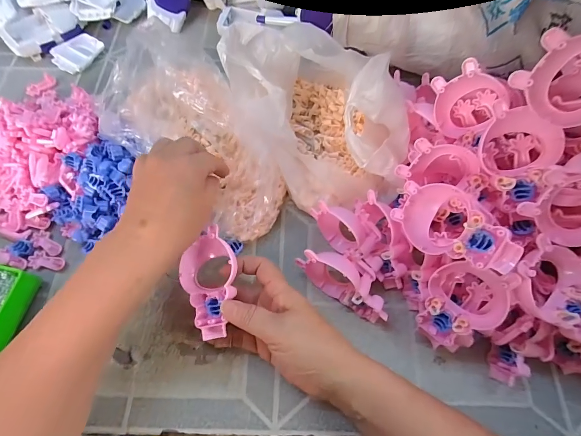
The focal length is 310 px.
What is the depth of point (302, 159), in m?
0.30
